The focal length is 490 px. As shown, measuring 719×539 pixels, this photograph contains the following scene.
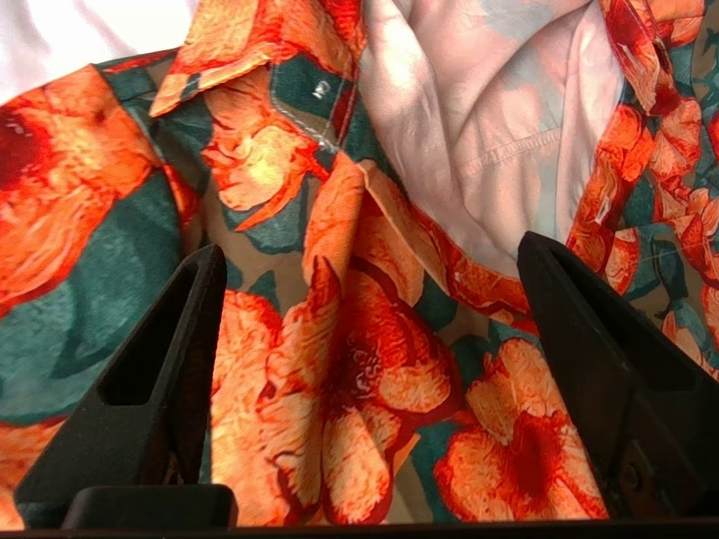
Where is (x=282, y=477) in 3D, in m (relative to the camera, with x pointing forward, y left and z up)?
(0.158, 0.026, -0.069)

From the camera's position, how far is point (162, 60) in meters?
0.190

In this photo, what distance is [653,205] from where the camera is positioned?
295mm

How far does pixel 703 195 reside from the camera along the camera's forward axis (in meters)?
0.321

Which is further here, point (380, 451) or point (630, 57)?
point (630, 57)

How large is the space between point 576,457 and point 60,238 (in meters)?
0.232

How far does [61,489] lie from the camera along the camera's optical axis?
0.205ft

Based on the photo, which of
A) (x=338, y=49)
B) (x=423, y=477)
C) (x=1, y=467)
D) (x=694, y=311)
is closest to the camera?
(x=1, y=467)

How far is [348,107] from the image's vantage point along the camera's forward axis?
159mm

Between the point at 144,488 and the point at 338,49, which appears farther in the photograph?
the point at 338,49

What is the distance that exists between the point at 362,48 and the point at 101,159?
0.103 metres

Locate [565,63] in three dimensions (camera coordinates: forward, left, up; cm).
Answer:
(29.4, -12.0, 12.2)

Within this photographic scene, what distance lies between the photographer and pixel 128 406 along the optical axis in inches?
3.26

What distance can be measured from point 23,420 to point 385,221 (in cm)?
15.1

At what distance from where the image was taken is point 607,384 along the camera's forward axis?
8.9 cm

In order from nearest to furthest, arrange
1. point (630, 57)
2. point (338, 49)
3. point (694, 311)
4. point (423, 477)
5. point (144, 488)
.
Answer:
point (144, 488) < point (338, 49) < point (423, 477) < point (630, 57) < point (694, 311)

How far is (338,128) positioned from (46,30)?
0.428 ft

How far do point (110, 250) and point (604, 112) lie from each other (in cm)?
26.9

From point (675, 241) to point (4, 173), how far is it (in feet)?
1.133

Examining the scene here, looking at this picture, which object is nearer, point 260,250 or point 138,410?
point 138,410

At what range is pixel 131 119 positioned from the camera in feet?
0.580

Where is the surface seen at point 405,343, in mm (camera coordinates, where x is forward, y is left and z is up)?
(208, -19, -31)

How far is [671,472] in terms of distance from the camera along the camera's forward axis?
0.073m
